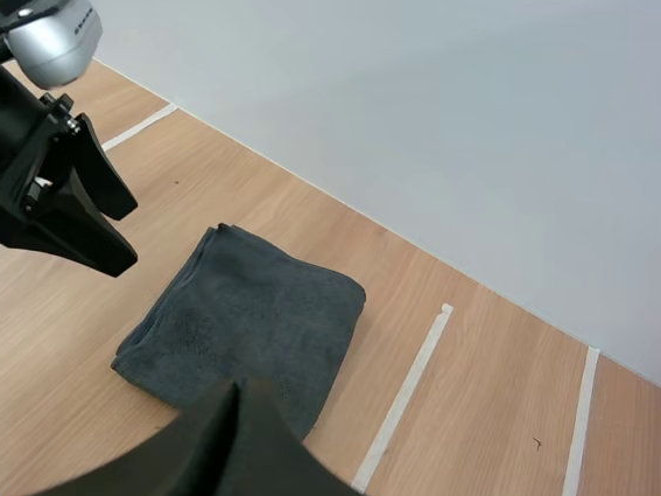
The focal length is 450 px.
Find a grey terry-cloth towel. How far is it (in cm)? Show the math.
Pixel: (247, 311)
Endpoints: (161, 296), (335, 374)
Apparent size = sqrt((335 - 161)**2 + (374 - 296)**2) = 191 px
Real size ~ 17.9 cm
Depth = focal length * real size / apparent size = 450 * 17.9 / 191 = 42.2 cm
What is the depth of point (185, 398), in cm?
37.2
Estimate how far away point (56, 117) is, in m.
0.24
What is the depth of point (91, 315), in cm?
41.3
